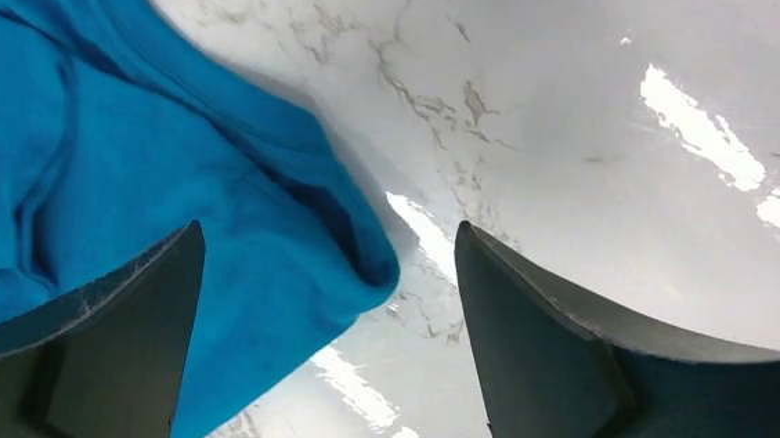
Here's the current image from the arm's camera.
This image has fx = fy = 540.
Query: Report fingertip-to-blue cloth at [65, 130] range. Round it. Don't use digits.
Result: Fourteen centimetres.
